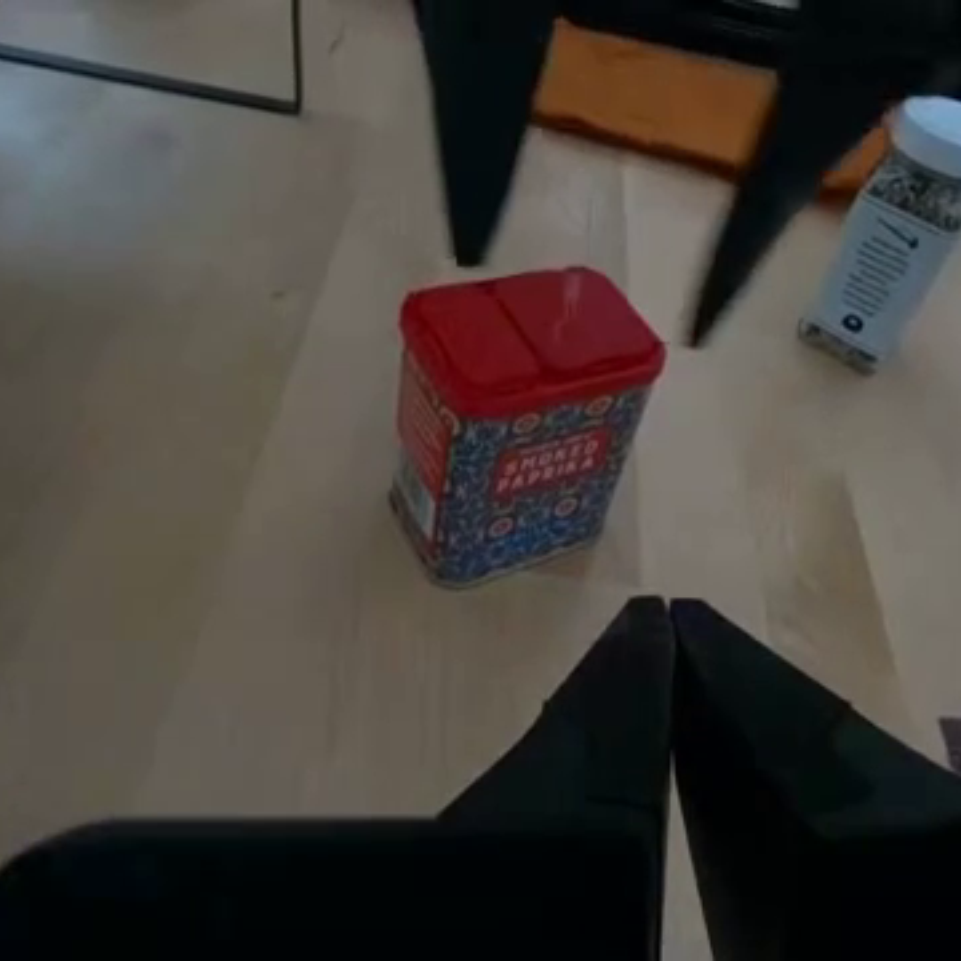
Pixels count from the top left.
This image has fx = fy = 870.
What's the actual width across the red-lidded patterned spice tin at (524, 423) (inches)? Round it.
3 in
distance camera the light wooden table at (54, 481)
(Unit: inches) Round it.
10 in
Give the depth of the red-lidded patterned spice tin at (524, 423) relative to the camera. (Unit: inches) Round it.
9 in
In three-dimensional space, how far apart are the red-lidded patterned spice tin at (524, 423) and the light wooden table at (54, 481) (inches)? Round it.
6 in
